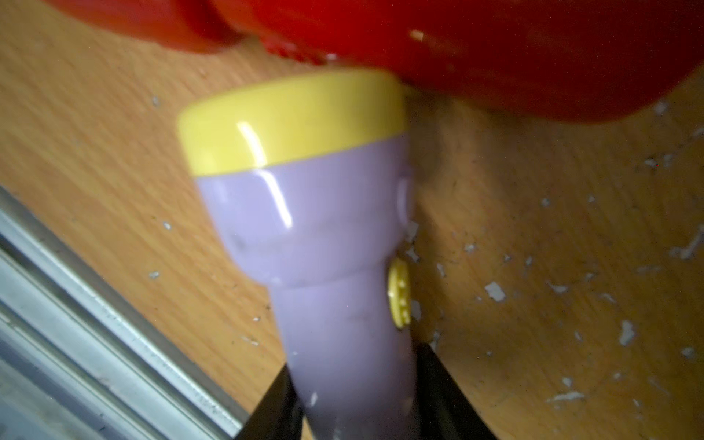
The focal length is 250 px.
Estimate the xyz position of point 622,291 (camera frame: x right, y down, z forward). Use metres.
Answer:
(0.091, 0.023, 0.083)

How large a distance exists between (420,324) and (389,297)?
4.1 centimetres

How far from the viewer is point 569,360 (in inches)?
3.62

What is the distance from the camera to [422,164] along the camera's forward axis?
7.6 centimetres

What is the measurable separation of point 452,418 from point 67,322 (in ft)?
0.513

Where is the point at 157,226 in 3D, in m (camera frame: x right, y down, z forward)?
(-0.072, 0.002, 0.091)

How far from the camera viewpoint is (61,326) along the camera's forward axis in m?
0.108

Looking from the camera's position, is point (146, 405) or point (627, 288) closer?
point (627, 288)

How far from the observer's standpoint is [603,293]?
0.083m

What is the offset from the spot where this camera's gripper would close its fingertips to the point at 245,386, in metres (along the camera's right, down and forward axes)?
(-0.053, 0.019, 0.016)

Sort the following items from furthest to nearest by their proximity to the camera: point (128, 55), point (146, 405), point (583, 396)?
point (146, 405), point (583, 396), point (128, 55)

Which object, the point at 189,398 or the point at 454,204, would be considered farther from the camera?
the point at 189,398

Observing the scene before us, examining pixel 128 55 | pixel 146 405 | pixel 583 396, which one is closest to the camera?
pixel 128 55

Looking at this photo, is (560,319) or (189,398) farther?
(189,398)

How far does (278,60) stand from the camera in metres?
0.071

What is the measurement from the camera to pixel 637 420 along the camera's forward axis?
97 millimetres

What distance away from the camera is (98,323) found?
0.106 meters

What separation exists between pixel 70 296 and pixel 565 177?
0.622ft

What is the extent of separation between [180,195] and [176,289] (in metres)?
0.037

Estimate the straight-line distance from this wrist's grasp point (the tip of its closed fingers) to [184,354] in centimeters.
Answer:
8.1

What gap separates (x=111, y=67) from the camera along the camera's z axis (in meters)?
0.076

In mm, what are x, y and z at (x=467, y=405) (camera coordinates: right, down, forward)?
(31, 48, 67)

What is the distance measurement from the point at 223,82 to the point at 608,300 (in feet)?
0.468

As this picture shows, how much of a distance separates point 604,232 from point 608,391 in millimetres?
63

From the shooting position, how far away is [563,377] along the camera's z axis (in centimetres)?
9.4

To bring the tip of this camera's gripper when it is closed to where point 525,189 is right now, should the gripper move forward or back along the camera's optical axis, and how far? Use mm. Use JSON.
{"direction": "back", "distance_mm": 19}

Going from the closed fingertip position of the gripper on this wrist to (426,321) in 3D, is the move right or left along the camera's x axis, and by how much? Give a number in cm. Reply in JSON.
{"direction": "right", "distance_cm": 2.3}
